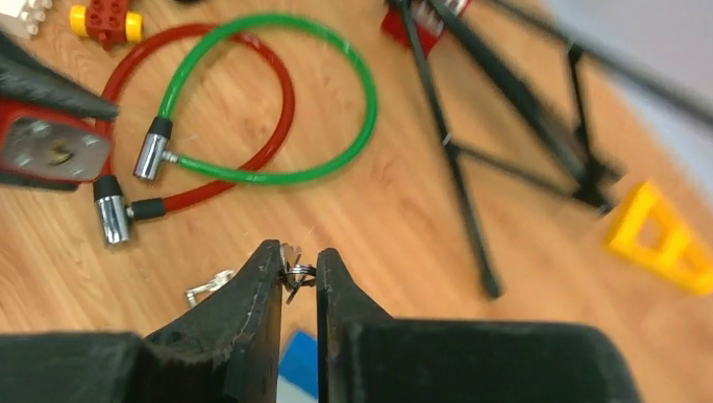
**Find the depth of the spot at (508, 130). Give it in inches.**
roughly 20.5 inches

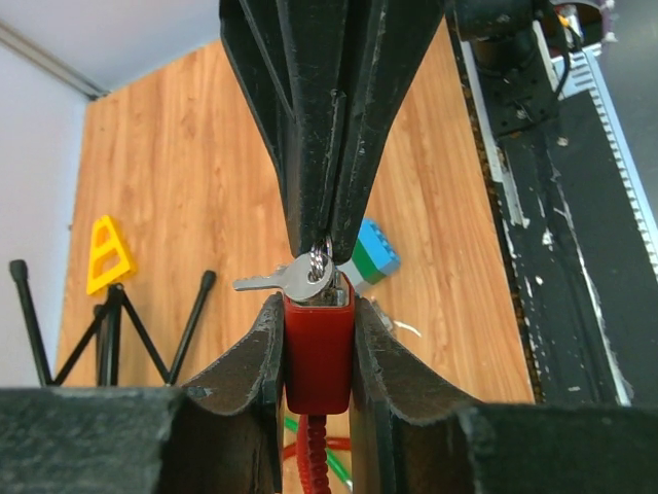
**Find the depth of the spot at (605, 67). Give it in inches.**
roughly 18.5 inches

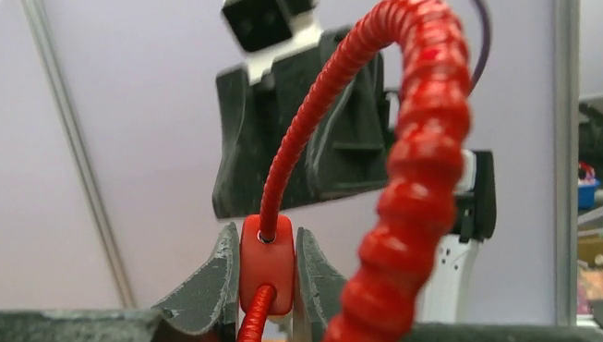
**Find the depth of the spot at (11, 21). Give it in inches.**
roughly 32.2 inches

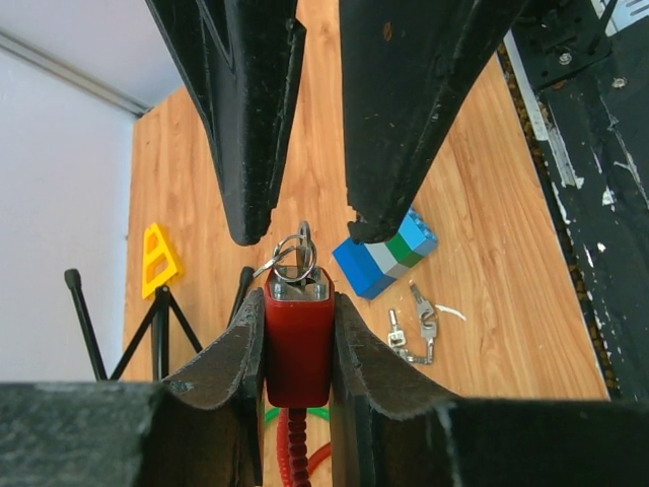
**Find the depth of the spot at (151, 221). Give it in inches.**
roughly 31.5 inches

